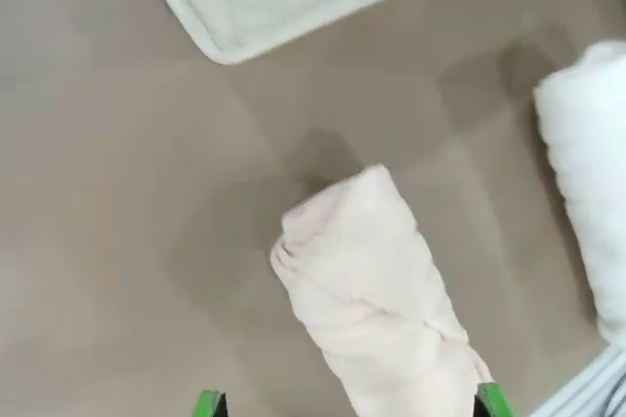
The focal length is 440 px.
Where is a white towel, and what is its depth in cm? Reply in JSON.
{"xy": [351, 256], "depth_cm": 18.5}
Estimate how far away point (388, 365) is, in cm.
20.3
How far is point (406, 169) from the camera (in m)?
0.253
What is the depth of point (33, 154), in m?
0.196
